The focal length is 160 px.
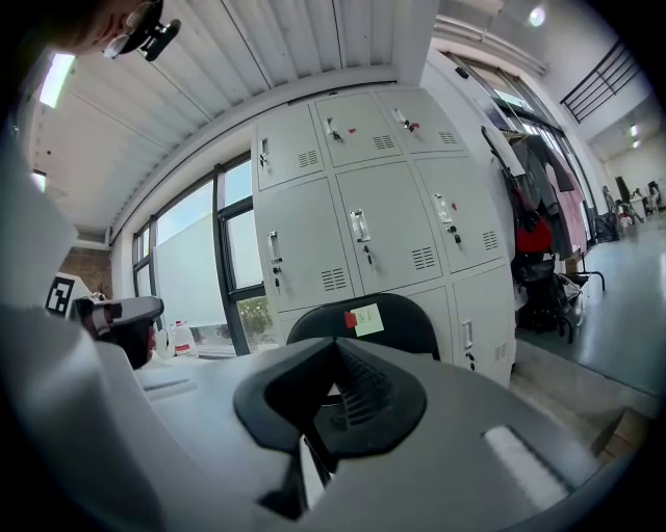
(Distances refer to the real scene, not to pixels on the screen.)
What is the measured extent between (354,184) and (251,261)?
1.210 metres

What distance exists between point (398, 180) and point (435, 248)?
0.254 metres

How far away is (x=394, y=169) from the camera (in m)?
0.470

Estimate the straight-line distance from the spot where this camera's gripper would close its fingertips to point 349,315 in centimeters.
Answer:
33.1

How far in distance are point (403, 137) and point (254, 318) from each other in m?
1.652

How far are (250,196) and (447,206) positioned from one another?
60.14 inches

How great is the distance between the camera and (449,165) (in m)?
0.449

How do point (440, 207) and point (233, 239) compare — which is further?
point (233, 239)

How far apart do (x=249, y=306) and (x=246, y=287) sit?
18.1 cm

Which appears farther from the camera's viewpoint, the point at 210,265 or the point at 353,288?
the point at 210,265

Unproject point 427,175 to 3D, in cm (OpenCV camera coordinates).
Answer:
(31.3, -29.4, 45.7)

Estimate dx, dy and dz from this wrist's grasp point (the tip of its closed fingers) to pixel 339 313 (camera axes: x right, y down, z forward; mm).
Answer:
(17, 95, 317)

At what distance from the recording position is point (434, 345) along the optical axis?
0.374 meters

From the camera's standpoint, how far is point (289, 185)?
1.653 feet

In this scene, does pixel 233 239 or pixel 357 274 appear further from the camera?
pixel 233 239

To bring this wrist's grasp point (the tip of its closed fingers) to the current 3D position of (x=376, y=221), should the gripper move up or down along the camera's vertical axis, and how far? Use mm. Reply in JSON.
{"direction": "up", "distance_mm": 172}

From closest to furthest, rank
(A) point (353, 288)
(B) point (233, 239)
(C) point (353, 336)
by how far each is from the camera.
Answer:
(C) point (353, 336)
(A) point (353, 288)
(B) point (233, 239)

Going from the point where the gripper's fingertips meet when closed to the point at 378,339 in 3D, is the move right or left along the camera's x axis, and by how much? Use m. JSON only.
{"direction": "right", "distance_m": 0.122}

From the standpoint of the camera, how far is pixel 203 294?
1.368 meters

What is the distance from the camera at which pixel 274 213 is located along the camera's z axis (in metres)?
0.502

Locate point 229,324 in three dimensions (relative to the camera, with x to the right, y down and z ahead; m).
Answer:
(-0.992, 0.600, 1.230)

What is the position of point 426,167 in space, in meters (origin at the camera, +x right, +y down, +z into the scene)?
(0.315, -0.325, 0.458)

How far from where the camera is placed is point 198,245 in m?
1.413

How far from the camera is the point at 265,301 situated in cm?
129.6

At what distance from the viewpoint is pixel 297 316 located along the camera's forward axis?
0.468m

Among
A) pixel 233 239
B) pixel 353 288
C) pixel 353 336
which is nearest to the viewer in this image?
pixel 353 336

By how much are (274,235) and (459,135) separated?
2.797ft
